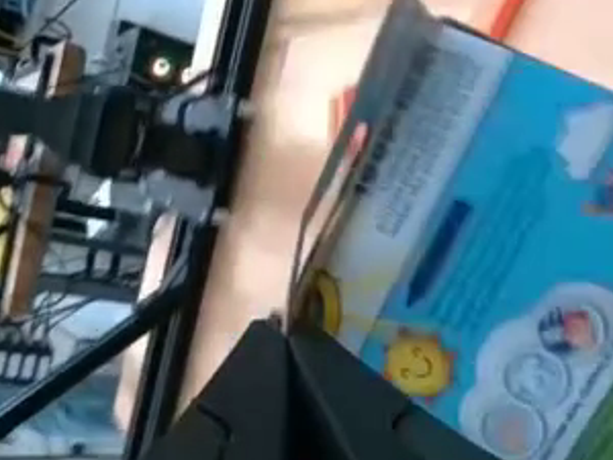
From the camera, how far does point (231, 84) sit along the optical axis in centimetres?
65.3

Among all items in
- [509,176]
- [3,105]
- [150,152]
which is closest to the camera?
[509,176]

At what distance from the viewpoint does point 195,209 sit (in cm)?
65.7

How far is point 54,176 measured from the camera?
1.790 meters

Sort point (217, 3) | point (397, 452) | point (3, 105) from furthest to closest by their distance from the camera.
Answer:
1. point (217, 3)
2. point (3, 105)
3. point (397, 452)

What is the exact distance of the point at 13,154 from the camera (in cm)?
191.8

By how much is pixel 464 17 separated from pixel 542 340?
31.5cm

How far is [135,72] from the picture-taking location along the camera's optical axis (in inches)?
101.74

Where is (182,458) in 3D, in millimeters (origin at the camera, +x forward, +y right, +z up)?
(61, -12, -22)

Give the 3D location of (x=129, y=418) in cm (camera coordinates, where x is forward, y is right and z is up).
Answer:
(72.6, -19.9, -21.1)

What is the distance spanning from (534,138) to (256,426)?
10.1cm

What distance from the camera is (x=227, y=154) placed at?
647mm

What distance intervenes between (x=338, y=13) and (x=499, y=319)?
1.455 ft

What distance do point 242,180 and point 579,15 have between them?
35.7 centimetres

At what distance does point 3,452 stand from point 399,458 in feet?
2.148

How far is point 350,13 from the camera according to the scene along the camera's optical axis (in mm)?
529

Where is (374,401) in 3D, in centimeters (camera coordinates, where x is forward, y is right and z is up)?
(7.6, 0.8, -1.9)

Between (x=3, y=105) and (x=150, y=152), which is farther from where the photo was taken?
(x=150, y=152)

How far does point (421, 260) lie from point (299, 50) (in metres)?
0.478

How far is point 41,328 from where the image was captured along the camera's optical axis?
6.467 feet

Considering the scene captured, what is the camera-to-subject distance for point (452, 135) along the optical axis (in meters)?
0.144

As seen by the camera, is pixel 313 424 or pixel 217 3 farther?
pixel 217 3

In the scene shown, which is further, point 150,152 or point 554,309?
point 150,152
